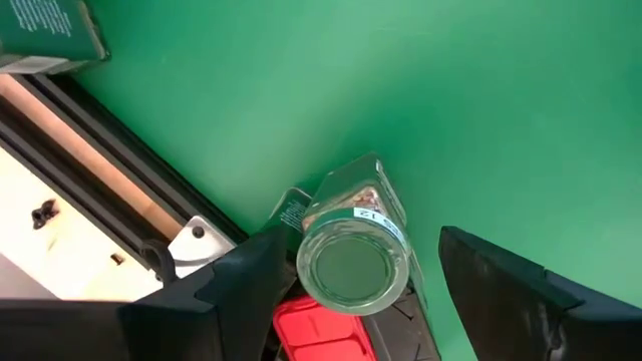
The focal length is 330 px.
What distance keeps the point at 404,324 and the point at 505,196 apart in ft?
0.41

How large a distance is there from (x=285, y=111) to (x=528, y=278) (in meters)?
0.20

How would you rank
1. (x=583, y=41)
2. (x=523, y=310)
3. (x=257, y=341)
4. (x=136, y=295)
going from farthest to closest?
(x=136, y=295) > (x=583, y=41) > (x=257, y=341) > (x=523, y=310)

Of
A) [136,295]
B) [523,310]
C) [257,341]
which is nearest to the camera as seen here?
[523,310]

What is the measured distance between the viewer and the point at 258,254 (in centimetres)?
8.4

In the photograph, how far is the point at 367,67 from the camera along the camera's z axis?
0.722 ft

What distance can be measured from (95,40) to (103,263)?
19.5 centimetres

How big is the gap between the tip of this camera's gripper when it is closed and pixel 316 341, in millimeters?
96

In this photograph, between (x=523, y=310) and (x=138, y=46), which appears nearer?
(x=523, y=310)

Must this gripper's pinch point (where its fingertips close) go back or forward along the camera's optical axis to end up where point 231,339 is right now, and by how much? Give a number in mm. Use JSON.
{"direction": "back", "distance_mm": 39}

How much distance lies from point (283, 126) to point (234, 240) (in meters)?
0.10

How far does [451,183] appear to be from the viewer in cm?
23.3

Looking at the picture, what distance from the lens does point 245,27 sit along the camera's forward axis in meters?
0.23

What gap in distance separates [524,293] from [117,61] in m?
0.30

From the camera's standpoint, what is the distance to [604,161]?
0.21 m

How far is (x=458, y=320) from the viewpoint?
27.3cm

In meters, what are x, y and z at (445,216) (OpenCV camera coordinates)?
(0.091, 0.024, 0.242)

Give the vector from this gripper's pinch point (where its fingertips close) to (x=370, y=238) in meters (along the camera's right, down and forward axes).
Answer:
(0.007, 0.001, 0.009)

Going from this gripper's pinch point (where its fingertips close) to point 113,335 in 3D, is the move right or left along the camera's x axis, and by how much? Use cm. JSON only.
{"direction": "left", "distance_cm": 3.5}

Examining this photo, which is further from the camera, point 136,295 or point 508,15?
point 136,295

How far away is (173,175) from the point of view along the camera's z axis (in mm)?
259

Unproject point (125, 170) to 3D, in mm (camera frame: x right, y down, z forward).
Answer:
(-152, -10, 247)

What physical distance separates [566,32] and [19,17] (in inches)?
12.51

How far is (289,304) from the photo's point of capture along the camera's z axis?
0.17 m

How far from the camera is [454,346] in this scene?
0.28 metres

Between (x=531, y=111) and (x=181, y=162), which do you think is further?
(x=181, y=162)

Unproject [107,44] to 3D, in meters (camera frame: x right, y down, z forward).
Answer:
(-0.165, -0.107, 0.246)
